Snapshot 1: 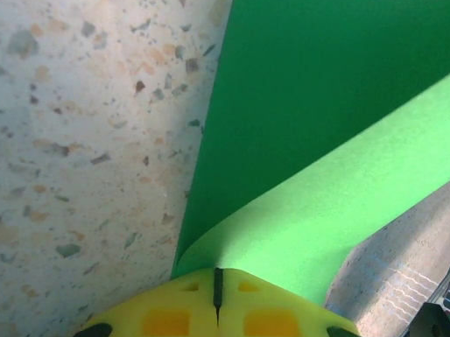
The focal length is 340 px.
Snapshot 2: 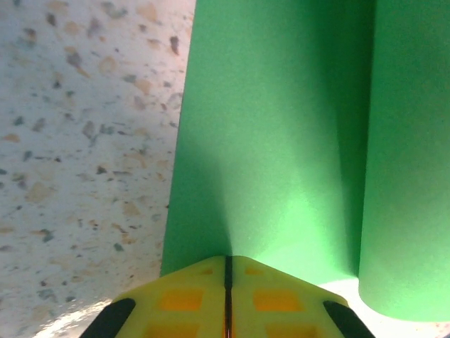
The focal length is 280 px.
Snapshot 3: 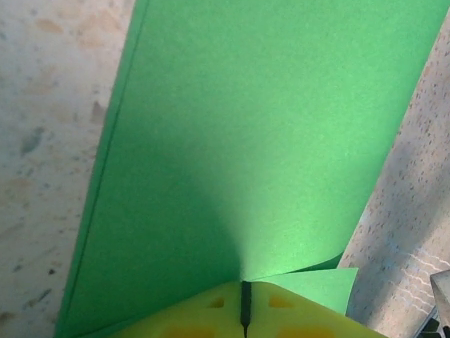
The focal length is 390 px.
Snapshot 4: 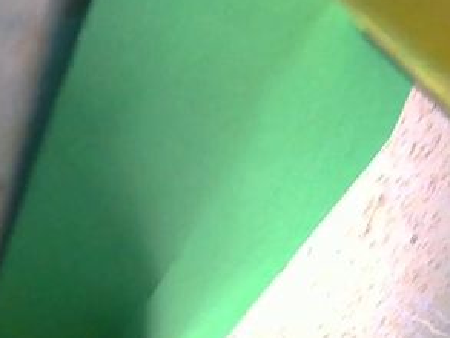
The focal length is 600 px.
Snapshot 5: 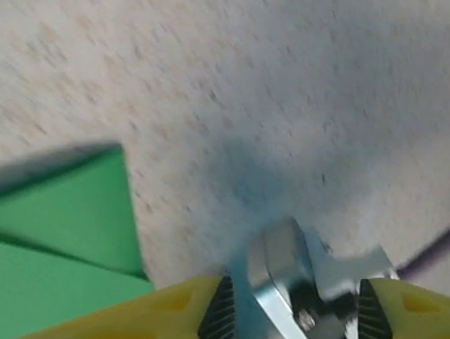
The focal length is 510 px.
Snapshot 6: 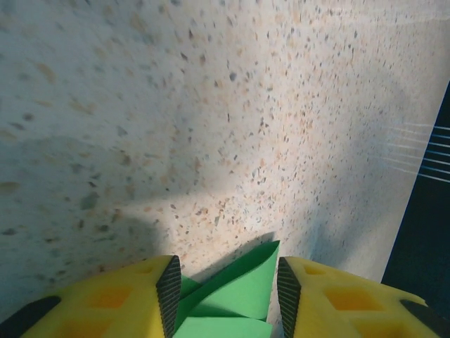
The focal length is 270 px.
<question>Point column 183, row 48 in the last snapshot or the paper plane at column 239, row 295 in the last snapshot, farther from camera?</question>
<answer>paper plane at column 239, row 295 in the last snapshot</answer>
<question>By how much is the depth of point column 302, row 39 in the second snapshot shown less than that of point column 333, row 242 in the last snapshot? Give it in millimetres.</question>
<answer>175</answer>
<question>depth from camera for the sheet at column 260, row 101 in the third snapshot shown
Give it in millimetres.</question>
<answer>75</answer>
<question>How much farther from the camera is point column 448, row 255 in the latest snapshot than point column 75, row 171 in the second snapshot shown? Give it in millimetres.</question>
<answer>530</answer>
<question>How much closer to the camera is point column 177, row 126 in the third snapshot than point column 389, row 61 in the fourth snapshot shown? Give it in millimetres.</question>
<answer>58</answer>
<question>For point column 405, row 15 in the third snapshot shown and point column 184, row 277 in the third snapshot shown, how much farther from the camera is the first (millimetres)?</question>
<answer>28</answer>
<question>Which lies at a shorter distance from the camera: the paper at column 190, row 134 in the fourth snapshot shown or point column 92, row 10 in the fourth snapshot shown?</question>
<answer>point column 92, row 10 in the fourth snapshot shown</answer>
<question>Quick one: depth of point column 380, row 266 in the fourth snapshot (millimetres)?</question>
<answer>184</answer>
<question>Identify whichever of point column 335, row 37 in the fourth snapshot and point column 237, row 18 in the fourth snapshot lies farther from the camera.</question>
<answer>point column 335, row 37 in the fourth snapshot</answer>
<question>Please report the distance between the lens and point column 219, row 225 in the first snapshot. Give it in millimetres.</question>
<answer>77</answer>
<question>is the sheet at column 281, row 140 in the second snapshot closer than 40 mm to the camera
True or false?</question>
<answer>false</answer>
